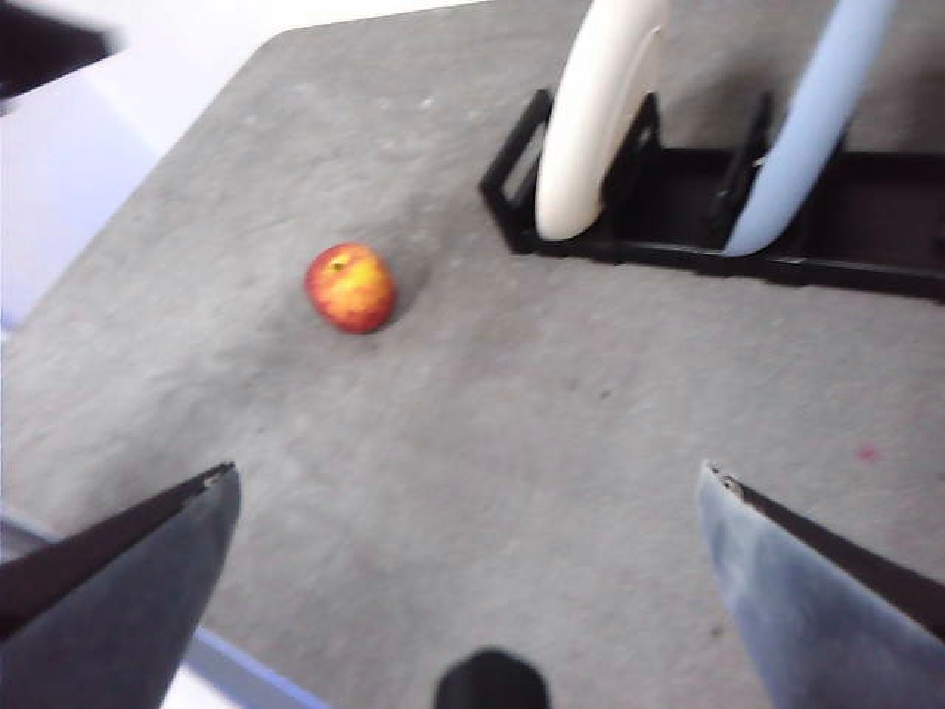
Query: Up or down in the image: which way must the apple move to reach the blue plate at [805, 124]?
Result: up
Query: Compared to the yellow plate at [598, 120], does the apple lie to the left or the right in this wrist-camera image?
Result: left
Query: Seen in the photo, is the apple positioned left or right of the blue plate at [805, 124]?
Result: left
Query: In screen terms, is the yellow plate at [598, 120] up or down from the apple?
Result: up
